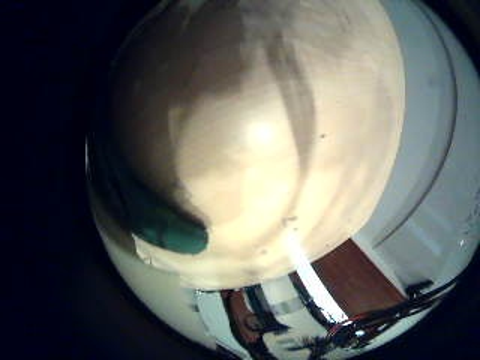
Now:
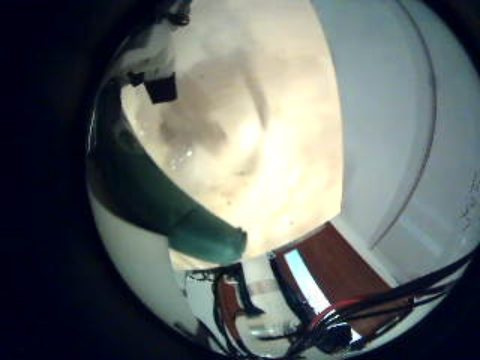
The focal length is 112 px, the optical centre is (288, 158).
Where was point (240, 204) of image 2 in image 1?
[279, 252]
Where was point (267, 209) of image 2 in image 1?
[312, 246]
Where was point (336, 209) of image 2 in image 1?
[368, 220]
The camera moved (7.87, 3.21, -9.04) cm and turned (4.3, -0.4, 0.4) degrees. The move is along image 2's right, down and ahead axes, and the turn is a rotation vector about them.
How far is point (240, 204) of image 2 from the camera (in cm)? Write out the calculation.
Match in image 1: (279, 252)
Lens distortion: too large to triangulate
Estimated depth ≈ 18.8 cm
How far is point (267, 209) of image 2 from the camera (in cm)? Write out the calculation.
Match in image 1: (312, 246)
Lens distortion: too large to triangulate
Estimated depth ≈ 21.4 cm
